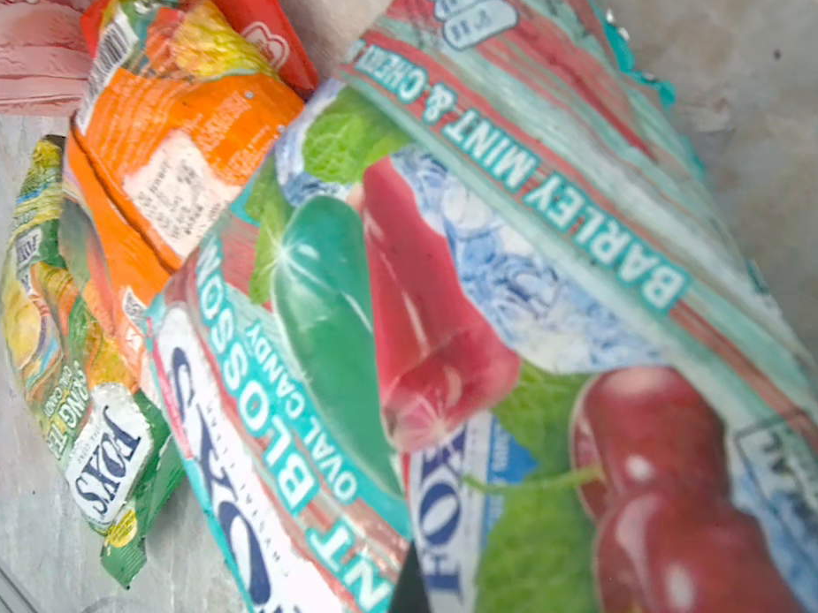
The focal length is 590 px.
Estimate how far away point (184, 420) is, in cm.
12.1
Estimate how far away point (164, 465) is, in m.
0.239
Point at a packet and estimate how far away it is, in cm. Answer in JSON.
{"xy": [98, 420], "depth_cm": 25.7}
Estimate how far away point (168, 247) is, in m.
0.167
